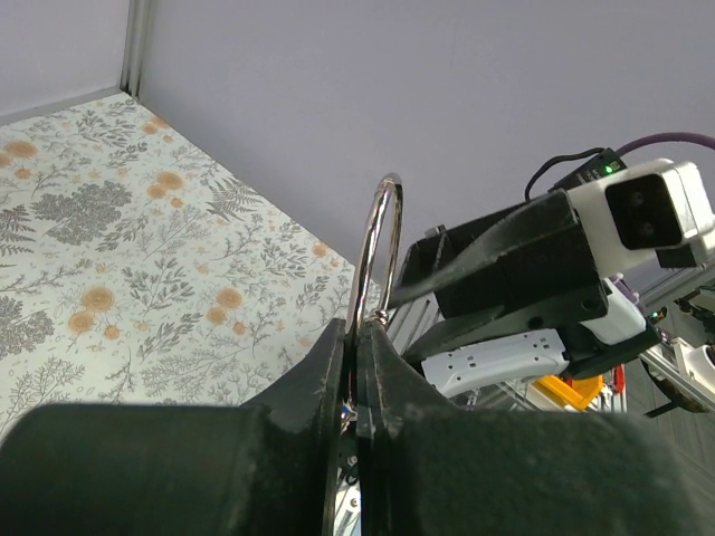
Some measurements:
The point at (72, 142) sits 73.7 cm from the camera.
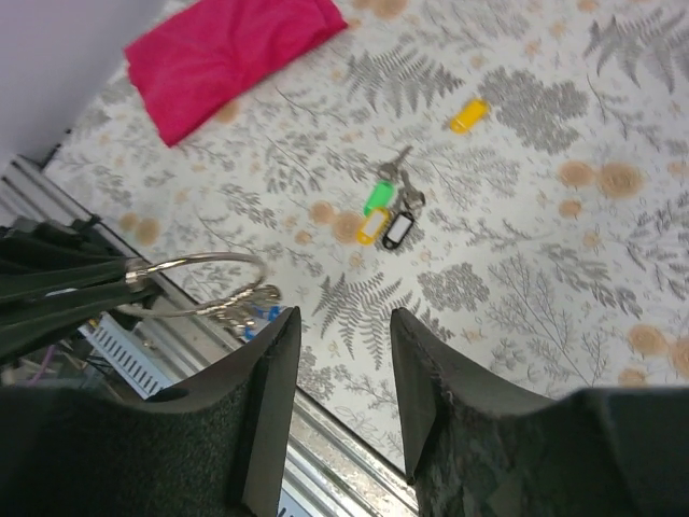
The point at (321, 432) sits 45.1 cm from the camera.
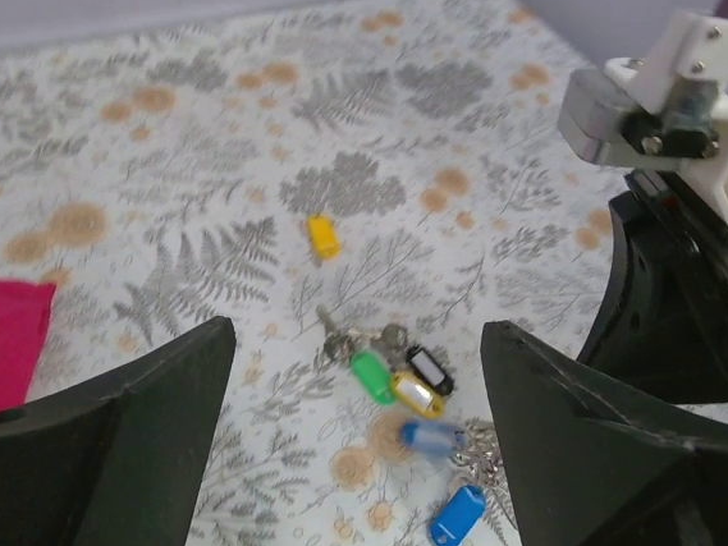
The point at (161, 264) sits 41.5 cm from the camera.
